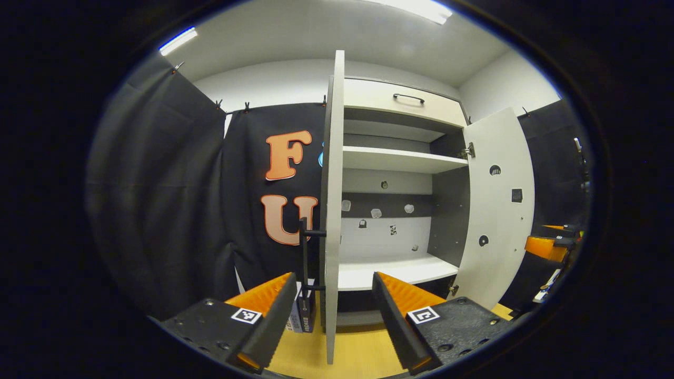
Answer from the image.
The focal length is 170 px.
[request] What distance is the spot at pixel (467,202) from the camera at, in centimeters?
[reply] 43.7
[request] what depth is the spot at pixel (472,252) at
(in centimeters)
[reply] 36.7
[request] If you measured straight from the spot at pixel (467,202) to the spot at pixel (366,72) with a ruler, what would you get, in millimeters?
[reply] 1322
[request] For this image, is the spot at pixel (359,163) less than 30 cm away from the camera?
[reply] no
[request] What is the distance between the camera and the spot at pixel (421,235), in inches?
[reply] 27.3
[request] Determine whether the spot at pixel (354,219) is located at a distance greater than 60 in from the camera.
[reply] no
